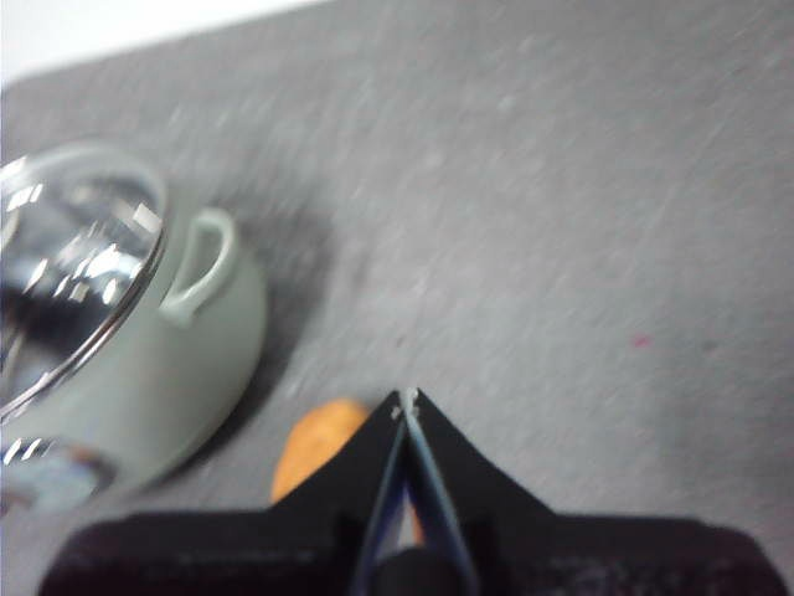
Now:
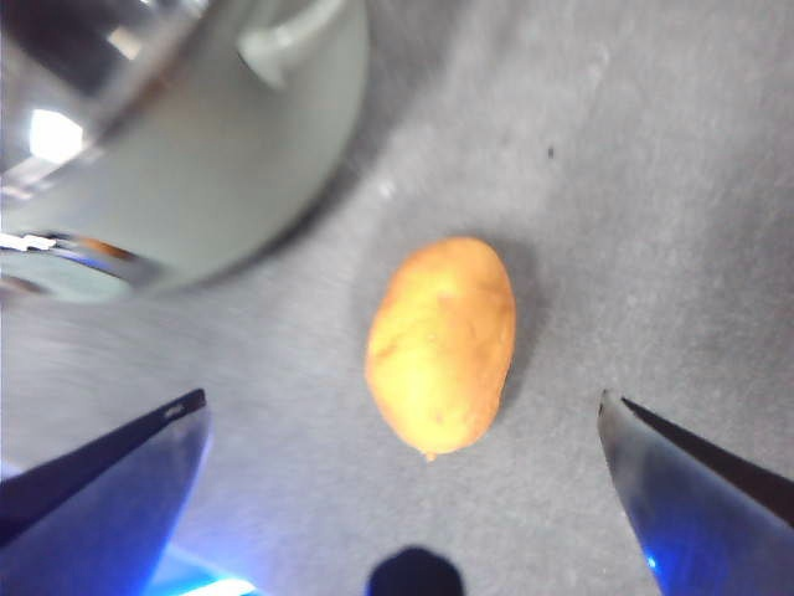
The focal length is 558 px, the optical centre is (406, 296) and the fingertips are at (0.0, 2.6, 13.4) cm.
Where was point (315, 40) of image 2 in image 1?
[211, 287]
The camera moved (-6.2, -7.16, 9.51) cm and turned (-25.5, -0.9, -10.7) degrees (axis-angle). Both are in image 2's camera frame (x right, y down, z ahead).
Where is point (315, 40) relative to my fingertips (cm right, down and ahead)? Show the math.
Same point in image 1: (211, 287)
Lens distortion: small
Corrected for the turn = (211, 287) rotated by (25.5, 0.9, 10.7) degrees = (227, -22)
Parallax in x = 227 - 315 = -88 px
Pixels from centre = 227 - 406 = -179 px
Depth = (focal length · move right - pixels from centre · move ahead) / parallax = (558 · (-6.2) - (-179) · 9.51) / (-88) = (-3459.6 - (-1702.29)) / (-88) = -1757.31 / (-88) = 20.0 cm
Right of the camera = (x - centre x) · depth / focal length = (315 - 406) · 20.0 / 558 = -3.3 cm
Down from the camera = (y - centre y) · depth / focal length = (40 - 296) · 20.0 / 558 = -9.2 cm
Offset = (right, down, depth) - fingertips = (-3.3, -9.2, 20.0) - (0.0, 2.6, 13.4) = (-3.3, -11.8, 6.6) cm
Would closing now pinch that exact spot? no
